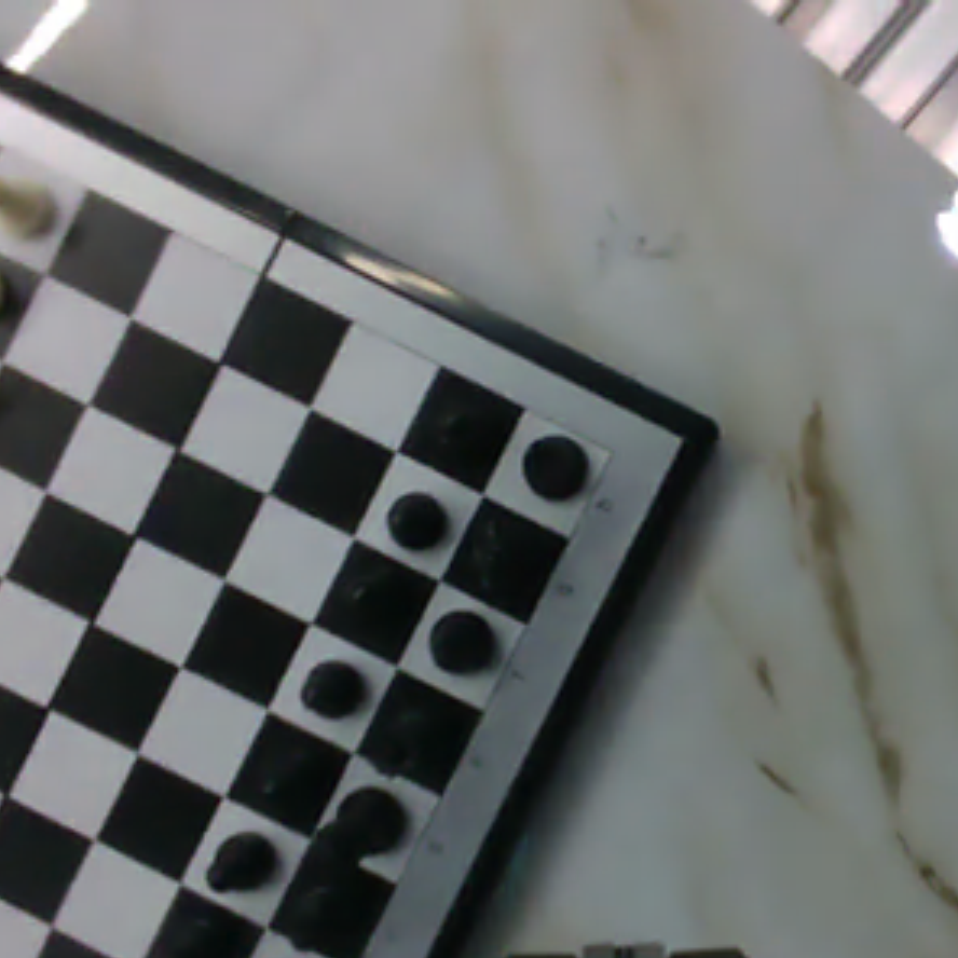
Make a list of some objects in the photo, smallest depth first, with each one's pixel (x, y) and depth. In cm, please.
- black chess piece: [555, 467]; 33.4 cm
- black chess piece: [415, 522]; 33.4 cm
- black chess piece: [461, 642]; 33.5 cm

